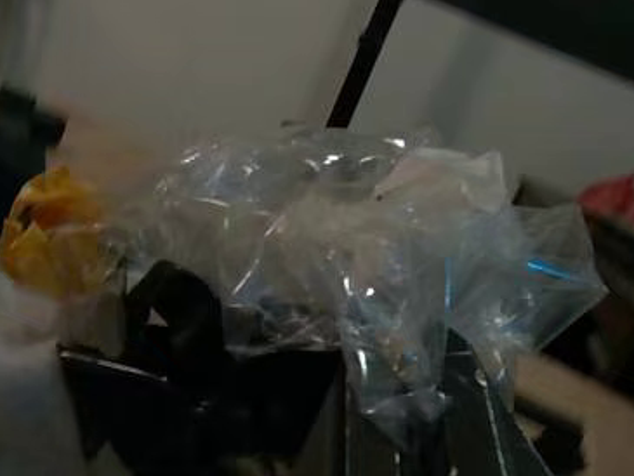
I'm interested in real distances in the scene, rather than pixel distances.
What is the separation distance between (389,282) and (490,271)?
0.018m

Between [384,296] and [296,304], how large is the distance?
1.4cm

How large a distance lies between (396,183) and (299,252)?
2.3 cm

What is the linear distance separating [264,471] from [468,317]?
5.0 cm

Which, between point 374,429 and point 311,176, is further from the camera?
point 311,176

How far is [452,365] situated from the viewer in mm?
87

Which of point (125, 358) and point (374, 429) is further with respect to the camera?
point (125, 358)

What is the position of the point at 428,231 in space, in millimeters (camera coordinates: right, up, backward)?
(16, 1, -102)

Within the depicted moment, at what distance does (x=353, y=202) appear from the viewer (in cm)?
11.4

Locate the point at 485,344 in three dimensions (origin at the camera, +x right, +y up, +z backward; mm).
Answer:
(24, -15, -99)

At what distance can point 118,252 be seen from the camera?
128 mm

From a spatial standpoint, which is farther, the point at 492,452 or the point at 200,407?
the point at 200,407

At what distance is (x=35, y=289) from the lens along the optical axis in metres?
0.159

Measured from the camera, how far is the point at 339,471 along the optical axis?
0.074m

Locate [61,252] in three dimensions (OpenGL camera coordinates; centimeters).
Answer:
(-5.7, -0.3, -15.7)

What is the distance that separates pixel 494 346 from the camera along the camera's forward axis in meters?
0.100

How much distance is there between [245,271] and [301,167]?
0.026 meters

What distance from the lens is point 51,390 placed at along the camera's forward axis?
0.441 feet

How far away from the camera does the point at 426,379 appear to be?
0.084 metres

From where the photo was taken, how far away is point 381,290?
0.305 feet

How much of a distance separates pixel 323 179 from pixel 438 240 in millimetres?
29
